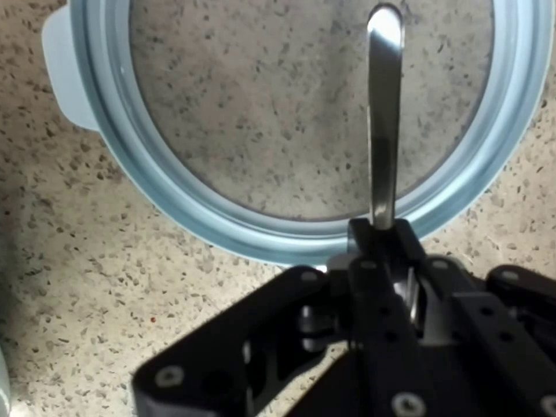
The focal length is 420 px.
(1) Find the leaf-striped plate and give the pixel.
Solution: not in view
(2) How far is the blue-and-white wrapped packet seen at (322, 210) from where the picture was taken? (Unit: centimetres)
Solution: not in the image
(3) How far does point (102, 253) sit from point (252, 139)? (Unit: centimetres)
Solution: 8.9
(4) Checking: how far is the lid seen at (144, 162) from my camera right now? (Unit: centimetres)
Solution: 18.7
